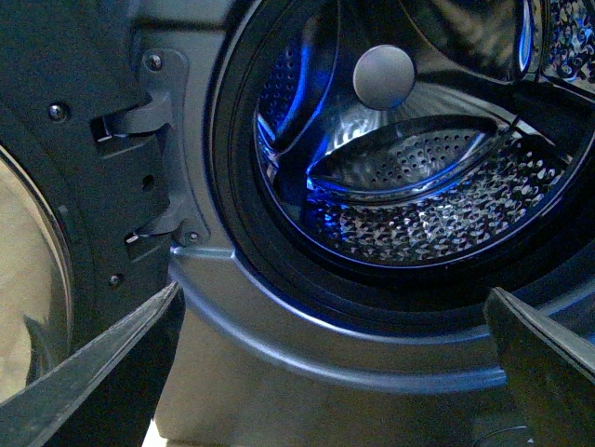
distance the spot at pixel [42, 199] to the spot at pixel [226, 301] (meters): 0.21
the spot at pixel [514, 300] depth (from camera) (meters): 0.09
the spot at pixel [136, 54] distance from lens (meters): 0.25
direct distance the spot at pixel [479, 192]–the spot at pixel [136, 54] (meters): 0.56
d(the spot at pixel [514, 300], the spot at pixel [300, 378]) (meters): 0.37
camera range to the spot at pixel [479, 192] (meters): 0.63
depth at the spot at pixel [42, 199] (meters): 0.20
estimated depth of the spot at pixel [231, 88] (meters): 0.27
